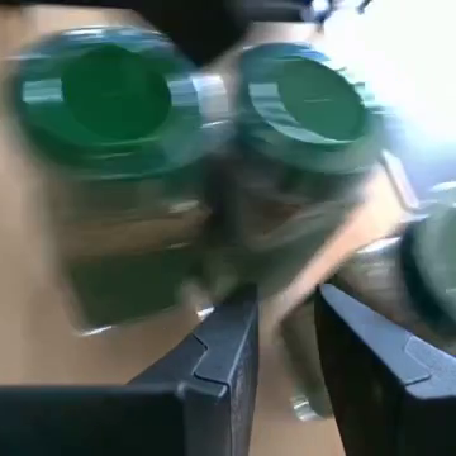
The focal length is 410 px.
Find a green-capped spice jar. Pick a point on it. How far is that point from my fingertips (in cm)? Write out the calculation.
Where the fingertips would meet: at (290, 298), depth ≈ 10.9 cm
Green-capped spice jar: at (104, 96), depth ≈ 8.8 cm
Ahead = object depth − fingertip depth = 8.8 − 10.9 = -2.1 cm
Right of the fingertips ≈ -4.2 cm
Down from the fingertips ≈ -4.7 cm
Total distance = √(ahead² + right² + down²) = √((-2.1)² + (-4.2)² + (-4.7)²) = 6.6 cm
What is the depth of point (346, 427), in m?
0.08
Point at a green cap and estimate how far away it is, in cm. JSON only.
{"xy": [309, 114], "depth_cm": 10.0}
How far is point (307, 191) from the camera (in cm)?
9.9
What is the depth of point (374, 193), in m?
0.23
